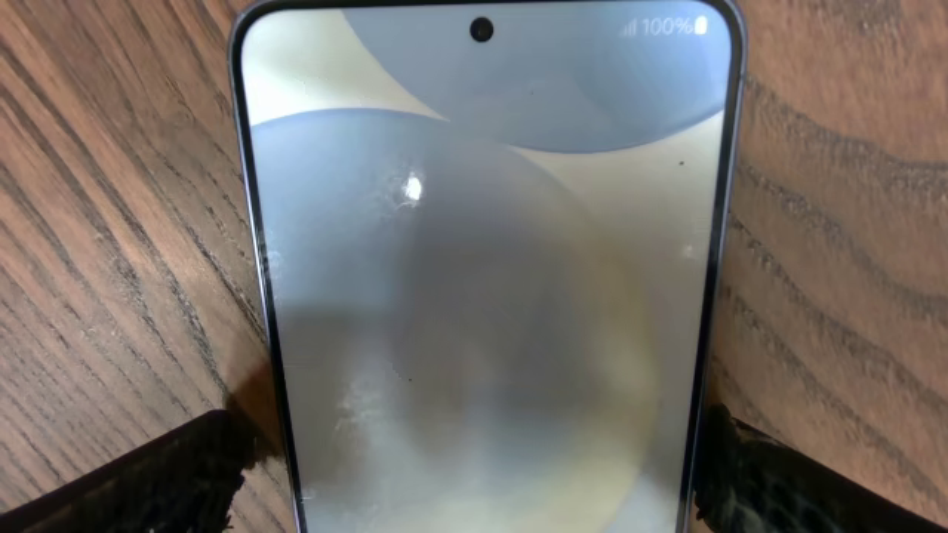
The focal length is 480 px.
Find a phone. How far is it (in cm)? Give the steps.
Position in the image: (489, 141)
Edge pixels: (258, 266), (717, 266)
Apparent span = 717 − 258 = 459 px
Real span ≈ 8.1 cm
Distance = focal length × real span / apparent span = 480 × 8.1 / 459 = 8.5 cm
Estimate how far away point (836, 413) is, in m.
0.095
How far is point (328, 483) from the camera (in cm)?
9.8
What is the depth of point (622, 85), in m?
0.075
